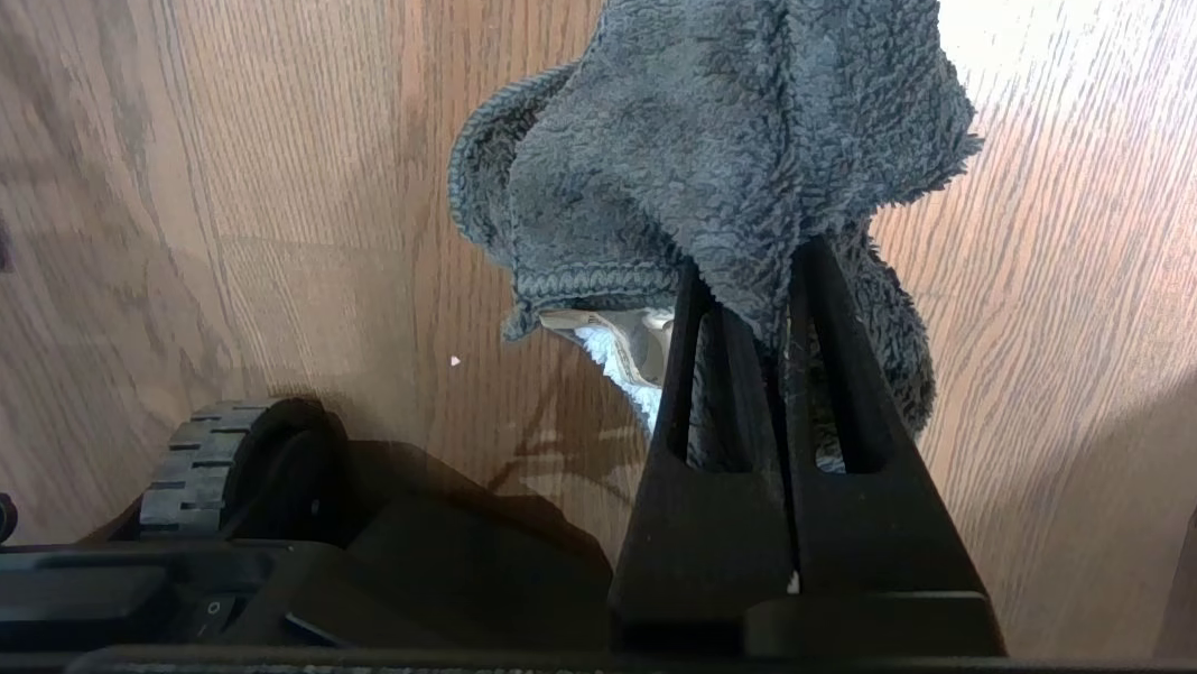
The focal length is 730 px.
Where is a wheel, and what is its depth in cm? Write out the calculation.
Pixel: (216, 464)
Endpoints: (185, 424), (255, 497)
Span in the image = √((255 - 185)² + (497 - 424)²) = 101 px
True span ≈ 6.6 cm
Depth = focal length · true span / span in the image = 730 · 6.6 / 101 = 47.7 cm
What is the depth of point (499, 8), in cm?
42.4
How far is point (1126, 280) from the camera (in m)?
0.469
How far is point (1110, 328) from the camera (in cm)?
48.3
